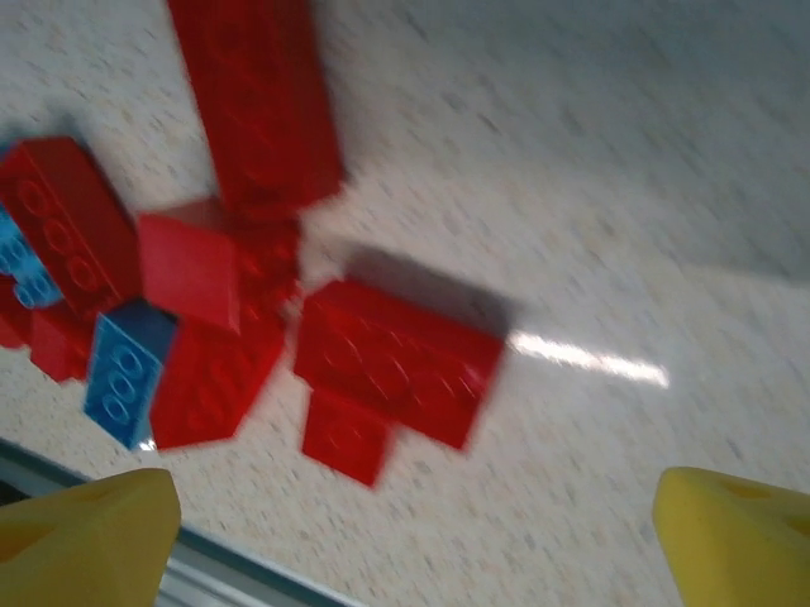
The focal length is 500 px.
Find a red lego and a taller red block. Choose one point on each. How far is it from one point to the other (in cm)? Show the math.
Red lego: at (248, 49), depth ≈ 13.0 cm
Taller red block: at (420, 367), depth ≈ 14.7 cm
Offset across the image ≈ 9.7 cm
Depth offset = 14.7 - 13.0 = 1.7 cm
Total distance = √(offset across the image² + depth offset²) = √(9.7² + 1.7²) = 9.8 cm
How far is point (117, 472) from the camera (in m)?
0.280
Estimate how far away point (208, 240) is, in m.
0.145
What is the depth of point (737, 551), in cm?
7.1
